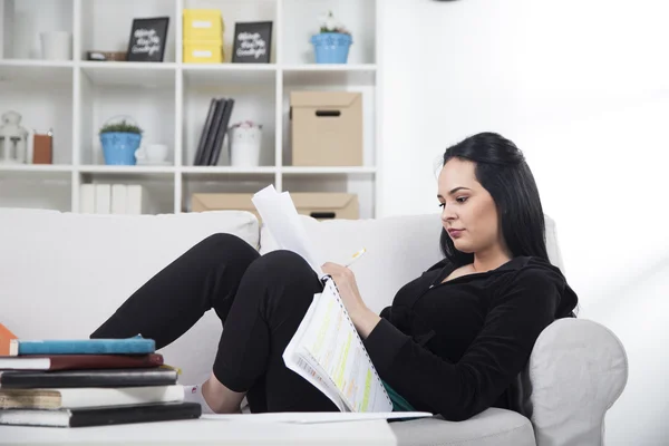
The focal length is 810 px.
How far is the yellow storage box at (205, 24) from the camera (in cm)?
333.8
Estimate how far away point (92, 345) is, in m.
0.998
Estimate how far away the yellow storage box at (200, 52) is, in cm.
334.4
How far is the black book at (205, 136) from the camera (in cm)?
333.8
